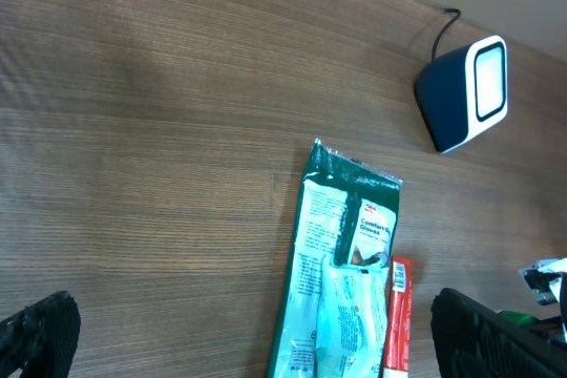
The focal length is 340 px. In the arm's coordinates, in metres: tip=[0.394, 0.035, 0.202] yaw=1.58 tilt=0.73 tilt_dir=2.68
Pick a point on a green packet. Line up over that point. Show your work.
Green packet: pixel (350, 193)
Where the gripper would land: (158, 270)
Offset right in the picture: about 0.197 m
Offset up in the picture: about 0.080 m
Picture right, in the arm's axes = (cos(yaw), sin(yaw)) = (cos(1.58), sin(1.58)) = (-0.009, 1.000)
Picture up, in the arm's axes = (-sin(yaw), cos(yaw)) = (-1.000, -0.009)
Move = offset right * picture right + offset up * picture up = 0.197 * (-0.009, 1.000) + 0.080 * (-1.000, -0.009) = (-0.082, 0.196) m
New position = tip + move = (0.394, 0.035) + (-0.082, 0.196) = (0.312, 0.231) m
Distance to move = sqrt((-0.082)^2 + 0.196^2) = 0.212 m
Lined up before moving (within 0.02 m)? 0.212 >= 0.02, so no
